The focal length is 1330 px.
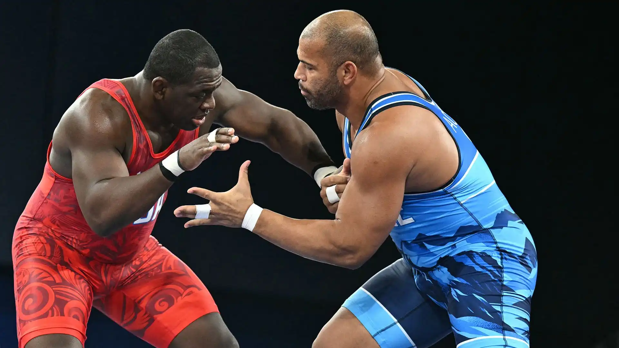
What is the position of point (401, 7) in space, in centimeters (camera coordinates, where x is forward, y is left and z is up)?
(915, -63, 114)

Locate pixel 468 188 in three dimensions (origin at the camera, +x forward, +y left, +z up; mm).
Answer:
(5184, -618, -56)

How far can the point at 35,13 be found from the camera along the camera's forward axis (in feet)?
33.1

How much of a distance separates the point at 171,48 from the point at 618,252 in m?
4.47

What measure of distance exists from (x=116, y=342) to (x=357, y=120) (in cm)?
380

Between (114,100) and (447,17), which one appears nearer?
(114,100)

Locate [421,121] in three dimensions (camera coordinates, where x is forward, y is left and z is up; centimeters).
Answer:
(500, -42, 20)

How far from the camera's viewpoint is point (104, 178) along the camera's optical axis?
5406mm

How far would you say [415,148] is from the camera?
16.0 feet

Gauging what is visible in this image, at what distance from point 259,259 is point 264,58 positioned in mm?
1646

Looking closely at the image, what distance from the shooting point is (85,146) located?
5555mm

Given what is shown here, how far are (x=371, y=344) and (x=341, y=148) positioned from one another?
4239mm

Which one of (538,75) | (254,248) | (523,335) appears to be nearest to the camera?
(523,335)

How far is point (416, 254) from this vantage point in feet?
18.2

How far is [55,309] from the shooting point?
18.1 feet

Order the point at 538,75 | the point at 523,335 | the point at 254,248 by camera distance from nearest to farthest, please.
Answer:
the point at 523,335, the point at 538,75, the point at 254,248

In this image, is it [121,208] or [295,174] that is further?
[295,174]

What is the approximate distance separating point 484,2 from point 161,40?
3.50 meters

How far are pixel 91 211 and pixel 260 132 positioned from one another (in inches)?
62.8

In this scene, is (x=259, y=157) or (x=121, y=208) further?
(x=259, y=157)

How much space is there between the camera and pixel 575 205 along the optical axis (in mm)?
9156

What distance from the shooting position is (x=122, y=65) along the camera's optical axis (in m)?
10.1

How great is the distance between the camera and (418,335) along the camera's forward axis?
5789mm
